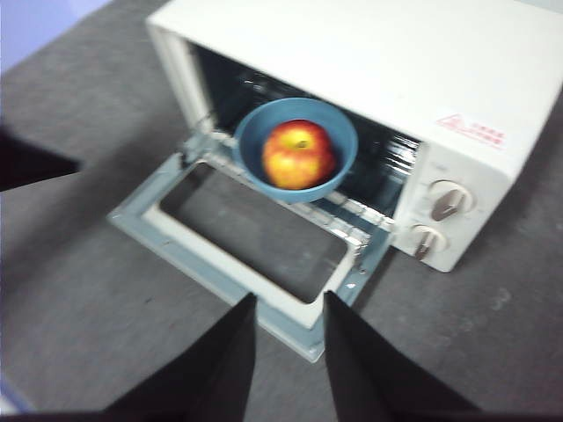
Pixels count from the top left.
What width must the gripper clear to close on the apple? 68 mm.
which is deeper the cream Toshiba oven or the blue bowl The blue bowl.
What is the distance between the camera and the apple? 371 mm.
